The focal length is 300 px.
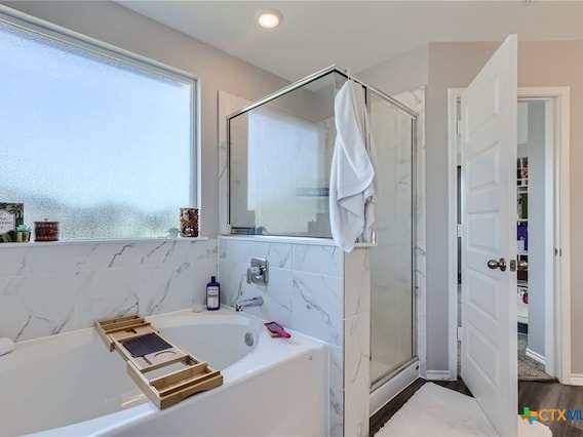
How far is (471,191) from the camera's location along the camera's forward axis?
2.01 metres

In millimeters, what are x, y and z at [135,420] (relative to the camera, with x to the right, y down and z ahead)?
(-466, 603, 885)

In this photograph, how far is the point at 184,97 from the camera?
2.12 m

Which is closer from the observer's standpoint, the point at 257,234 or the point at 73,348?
the point at 73,348

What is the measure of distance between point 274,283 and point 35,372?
1.18 metres

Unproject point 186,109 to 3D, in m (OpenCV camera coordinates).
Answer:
(-0.76, -0.78, 2.13)

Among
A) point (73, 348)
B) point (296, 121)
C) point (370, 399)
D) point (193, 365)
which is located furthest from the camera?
point (296, 121)

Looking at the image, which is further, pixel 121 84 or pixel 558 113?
pixel 558 113

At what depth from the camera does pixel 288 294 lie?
1.67 metres

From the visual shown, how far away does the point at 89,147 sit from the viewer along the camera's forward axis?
171 centimetres

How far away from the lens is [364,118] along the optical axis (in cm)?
155

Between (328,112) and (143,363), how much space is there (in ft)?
5.04

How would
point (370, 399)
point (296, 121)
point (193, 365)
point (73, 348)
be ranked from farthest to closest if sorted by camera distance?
point (296, 121) > point (370, 399) > point (73, 348) > point (193, 365)

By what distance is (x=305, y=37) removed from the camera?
2.15 metres

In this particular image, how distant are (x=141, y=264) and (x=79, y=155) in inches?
27.9

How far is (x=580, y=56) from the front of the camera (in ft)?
7.18

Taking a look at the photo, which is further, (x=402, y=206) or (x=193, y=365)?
(x=402, y=206)

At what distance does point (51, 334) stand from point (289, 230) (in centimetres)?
137

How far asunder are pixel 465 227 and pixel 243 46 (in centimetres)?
203

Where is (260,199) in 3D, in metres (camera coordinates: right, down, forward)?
(-0.23, -0.14, 2.16)

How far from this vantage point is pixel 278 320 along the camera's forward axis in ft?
5.64

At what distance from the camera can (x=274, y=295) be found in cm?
174

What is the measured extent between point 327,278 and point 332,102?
95 centimetres
